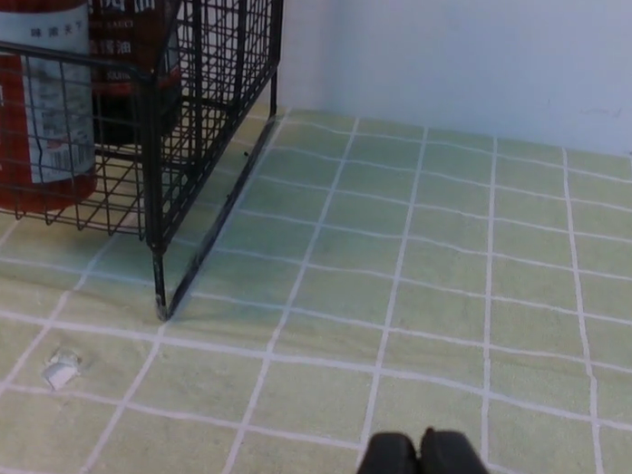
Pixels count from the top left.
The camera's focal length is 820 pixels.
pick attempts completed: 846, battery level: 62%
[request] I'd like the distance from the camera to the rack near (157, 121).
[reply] 34.4 centimeters
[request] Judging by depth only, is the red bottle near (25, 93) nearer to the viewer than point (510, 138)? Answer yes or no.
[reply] Yes
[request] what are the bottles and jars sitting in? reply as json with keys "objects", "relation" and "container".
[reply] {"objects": "bottles and jars", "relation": "in", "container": "wire rack"}
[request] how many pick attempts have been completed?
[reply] 846 pick attempts
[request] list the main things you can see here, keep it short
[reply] wire rack, sauce containers, tiled surface, wall, small clear scrap, gripper tips
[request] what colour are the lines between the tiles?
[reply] the lines between the tiles are a pale whitish colour.
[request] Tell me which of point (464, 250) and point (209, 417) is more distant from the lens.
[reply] Point (464, 250)
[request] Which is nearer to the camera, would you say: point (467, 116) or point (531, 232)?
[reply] Point (531, 232)
